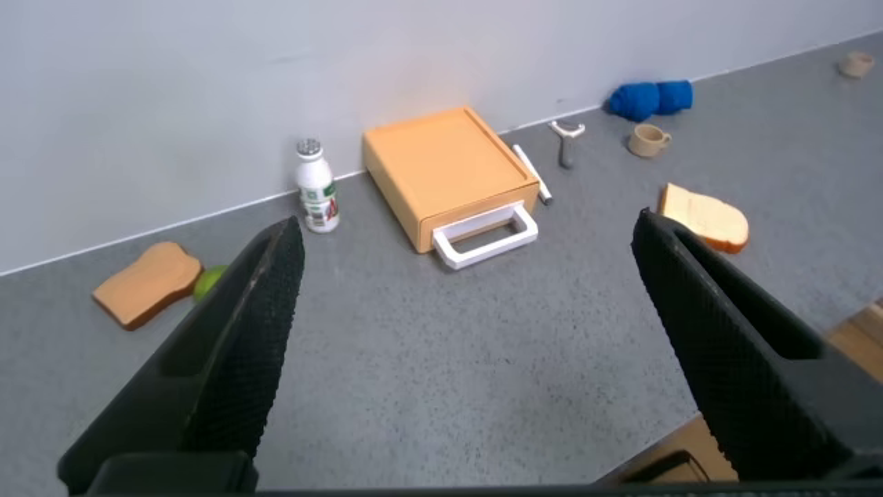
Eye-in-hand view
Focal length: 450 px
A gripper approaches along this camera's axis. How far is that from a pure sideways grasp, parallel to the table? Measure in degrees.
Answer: 50 deg.
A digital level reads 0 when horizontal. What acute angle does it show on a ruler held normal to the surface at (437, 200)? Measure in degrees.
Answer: 84 deg.
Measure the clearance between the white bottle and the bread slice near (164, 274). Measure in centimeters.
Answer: 15.0 cm.
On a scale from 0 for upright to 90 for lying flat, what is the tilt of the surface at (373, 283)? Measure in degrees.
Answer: 90 deg.
